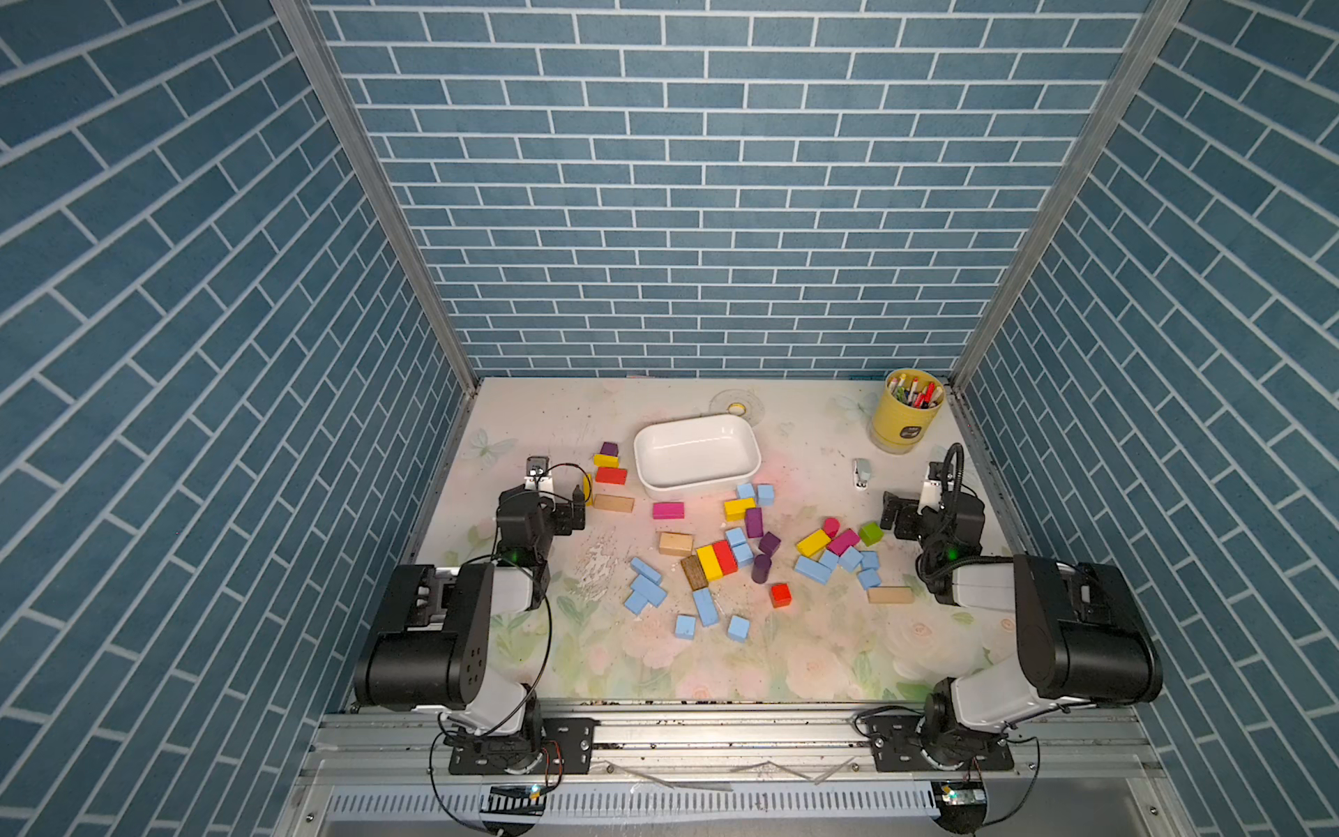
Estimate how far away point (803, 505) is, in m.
1.015
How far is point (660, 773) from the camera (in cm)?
74.0
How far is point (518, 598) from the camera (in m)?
0.651
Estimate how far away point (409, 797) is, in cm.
71.6
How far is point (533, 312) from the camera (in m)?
1.116
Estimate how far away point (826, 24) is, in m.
0.731
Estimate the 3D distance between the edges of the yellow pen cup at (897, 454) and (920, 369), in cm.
18.2
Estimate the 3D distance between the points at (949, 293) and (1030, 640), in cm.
80.5
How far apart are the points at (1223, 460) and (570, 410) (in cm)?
109.8
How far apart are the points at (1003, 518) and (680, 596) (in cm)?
66.5
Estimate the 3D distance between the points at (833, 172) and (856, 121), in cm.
8.5
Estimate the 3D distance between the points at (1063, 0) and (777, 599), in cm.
98.9
